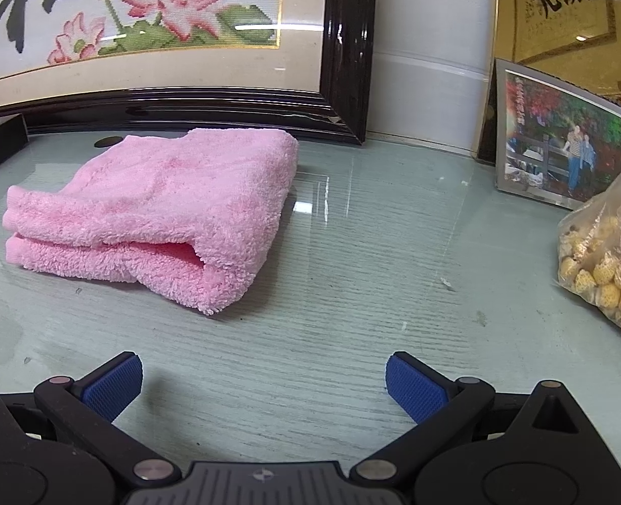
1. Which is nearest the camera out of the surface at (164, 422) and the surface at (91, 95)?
Looks like the surface at (164, 422).
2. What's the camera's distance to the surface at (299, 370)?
Roughly 16.3 cm.
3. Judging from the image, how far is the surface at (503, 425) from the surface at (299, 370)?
It comes to 9.9 cm.
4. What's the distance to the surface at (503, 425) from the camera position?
Roughly 8.1 cm.
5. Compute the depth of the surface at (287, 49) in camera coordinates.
Maybe 34.6 cm.
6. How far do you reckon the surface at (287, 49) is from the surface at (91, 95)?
roughly 25.1 cm
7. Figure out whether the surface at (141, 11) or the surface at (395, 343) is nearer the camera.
The surface at (395, 343), by the look of it.
